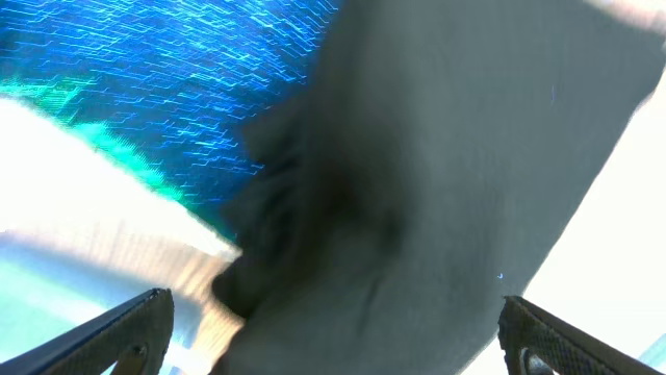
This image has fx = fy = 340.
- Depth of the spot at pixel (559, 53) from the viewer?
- Approximately 19.1 centimeters.
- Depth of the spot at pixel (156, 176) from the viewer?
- Approximately 19.4 centimeters.
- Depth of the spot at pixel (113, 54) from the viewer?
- Approximately 16.7 centimeters.
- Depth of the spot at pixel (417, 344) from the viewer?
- Approximately 22.0 centimeters.
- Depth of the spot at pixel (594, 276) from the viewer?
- Approximately 27.9 centimeters.
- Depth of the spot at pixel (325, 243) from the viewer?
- Approximately 20.1 centimeters.
